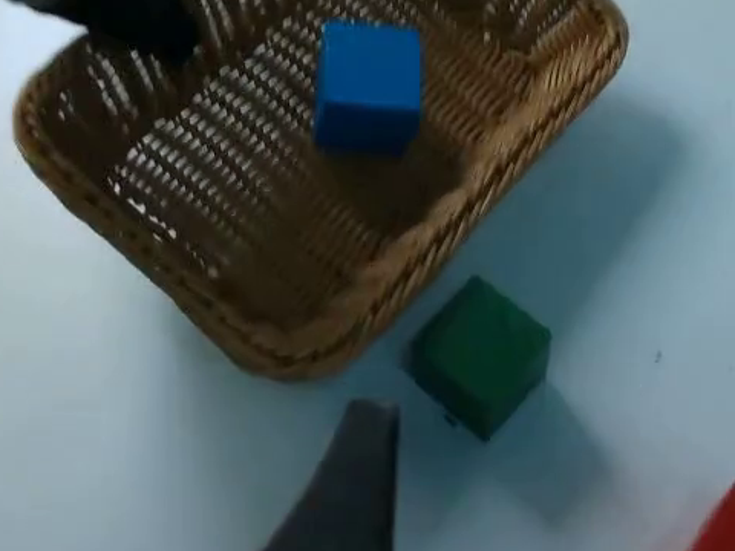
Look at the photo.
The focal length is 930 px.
The blue cube is roughly 57 millimeters across.
From the viewpoint of this photo, the basket is 521 millimeters away.
Along the camera's viewing axis, the blue cube is 504 millimeters out.
